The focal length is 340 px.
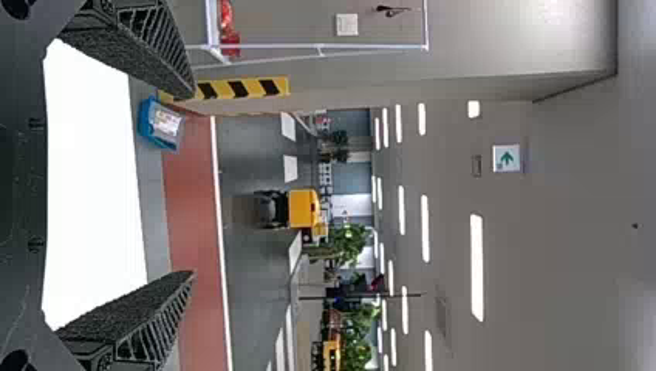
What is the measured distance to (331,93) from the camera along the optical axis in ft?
7.13

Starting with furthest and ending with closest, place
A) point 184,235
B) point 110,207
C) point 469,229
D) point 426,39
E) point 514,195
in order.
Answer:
point 469,229
point 514,195
point 184,235
point 426,39
point 110,207

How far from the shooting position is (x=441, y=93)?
2.33m

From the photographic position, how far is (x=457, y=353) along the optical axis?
16.145 ft

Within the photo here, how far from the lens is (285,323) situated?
19.882ft

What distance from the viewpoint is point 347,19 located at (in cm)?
194.2

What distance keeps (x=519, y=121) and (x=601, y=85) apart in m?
0.96

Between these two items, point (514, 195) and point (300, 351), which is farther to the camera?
point (300, 351)

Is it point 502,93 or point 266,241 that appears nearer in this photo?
point 502,93

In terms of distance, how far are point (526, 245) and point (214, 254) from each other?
2.75 meters

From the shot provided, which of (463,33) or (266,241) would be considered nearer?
(463,33)

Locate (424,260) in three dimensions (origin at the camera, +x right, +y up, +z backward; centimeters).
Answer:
(190.7, -151.2, -661.7)

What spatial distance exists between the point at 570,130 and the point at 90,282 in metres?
2.81

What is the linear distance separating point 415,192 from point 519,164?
14.681 ft

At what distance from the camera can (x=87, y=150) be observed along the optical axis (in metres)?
0.37

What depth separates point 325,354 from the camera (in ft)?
28.39

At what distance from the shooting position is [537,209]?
2776 millimetres

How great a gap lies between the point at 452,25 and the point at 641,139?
1184mm

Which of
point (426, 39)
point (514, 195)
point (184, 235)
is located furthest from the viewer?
point (514, 195)

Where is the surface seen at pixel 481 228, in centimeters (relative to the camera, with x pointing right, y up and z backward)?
(179.9, -51.5, -390.8)

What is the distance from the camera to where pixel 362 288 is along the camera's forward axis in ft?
22.57

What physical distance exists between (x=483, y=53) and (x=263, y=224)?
3.69 metres

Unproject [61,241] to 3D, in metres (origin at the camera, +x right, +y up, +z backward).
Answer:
(-0.266, -0.058, -0.330)
